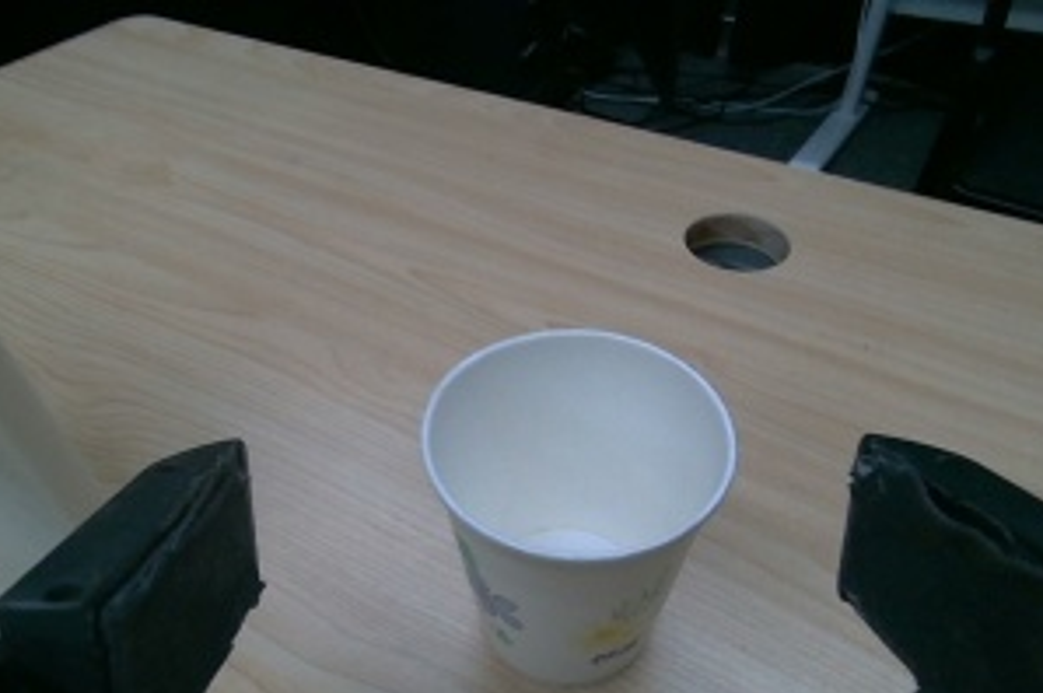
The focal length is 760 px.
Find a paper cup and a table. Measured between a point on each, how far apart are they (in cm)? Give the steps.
Paper cup: pixel (579, 502), depth ≈ 23.3 cm
Table: pixel (733, 239), depth ≈ 38.3 cm
Gap across the image ≈ 15.1 cm
Depth gap = 38.3 - 23.3 = 15.0 cm
Total distance = √(gap across the image² + depth gap²) = √(15.1² + 15.0²) = 21.3 cm
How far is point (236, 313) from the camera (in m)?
0.345
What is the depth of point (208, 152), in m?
0.455
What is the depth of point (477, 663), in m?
0.224
